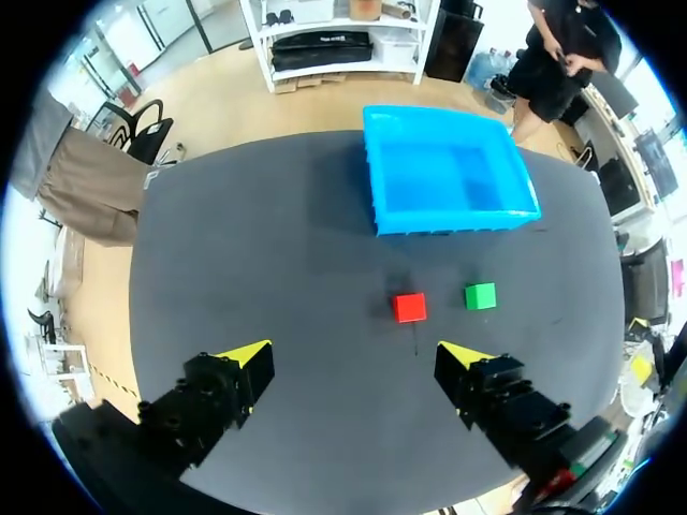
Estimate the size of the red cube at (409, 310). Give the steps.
Physical span ≈ 3.2 cm
Endpoints: (408, 294), (410, 323)
Apparent span = √((410 - 408)² + (323 - 294)²) = 29 px
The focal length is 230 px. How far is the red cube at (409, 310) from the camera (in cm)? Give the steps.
Distance = focal length · physical span / apparent span = 230 · 3.2 / 29 = 25.4 cm
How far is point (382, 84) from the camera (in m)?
1.256
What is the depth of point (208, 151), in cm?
116.6
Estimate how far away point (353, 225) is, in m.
0.286
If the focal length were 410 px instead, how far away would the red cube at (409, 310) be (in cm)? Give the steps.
Distance = focal length · physical span / apparent span = 410 · 3.2 / 29 = 45.2 cm
